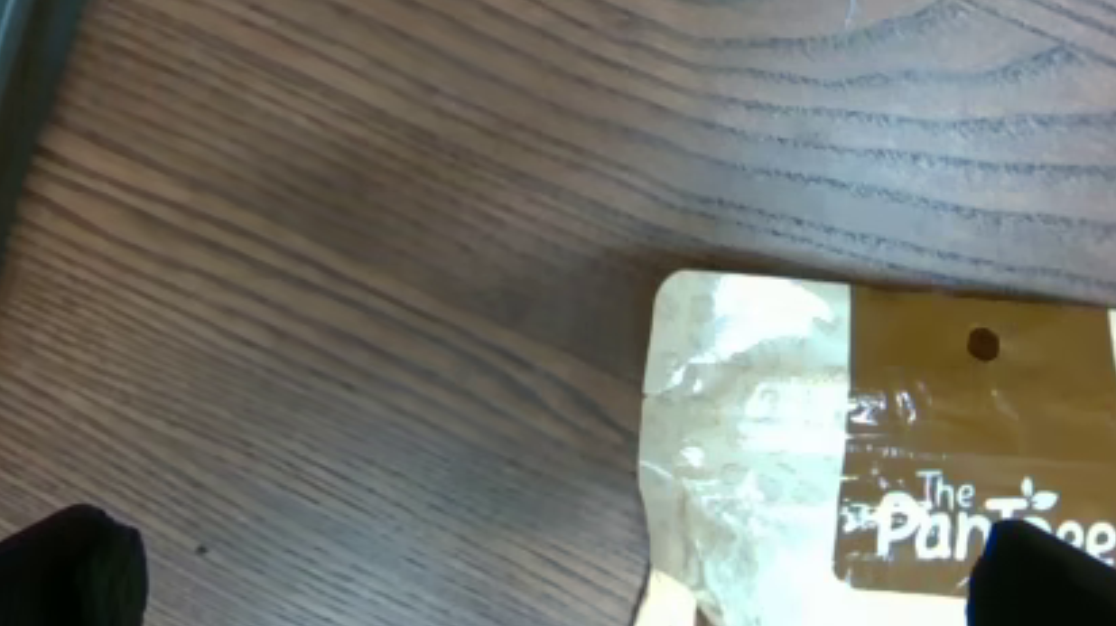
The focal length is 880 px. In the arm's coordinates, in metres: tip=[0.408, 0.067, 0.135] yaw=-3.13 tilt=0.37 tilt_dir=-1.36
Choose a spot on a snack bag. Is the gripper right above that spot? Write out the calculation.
Snack bag: at (876, 421)
Spot straight below the gripper: (581, 325)
Gap right in the image ≈ 0.066 m
Gap up in the image ≈ -0.012 m
Image right, in the arm's axes = (cos(yaw), sin(yaw)) = (cos(-3.13), sin(-3.13)) = (-1.000, -0.012)
Image up, in the arm's axes = (-sin(yaw), cos(yaw)) = (0.012, -1.000)
Move = gap right × image right + gap up × image up = 0.066 × (-1.000, -0.012) + (-0.012) × (0.012, -1.000) = (-0.066, 0.011) m
Goal = tip + move = (0.408, 0.067) + (-0.066, 0.011) = (0.342, 0.078) m
Distance to move = √((-0.066)² + 0.011²) = 0.067 m
Lined up (within 0.02 m)? 0.067 ≥ 0.02, so no
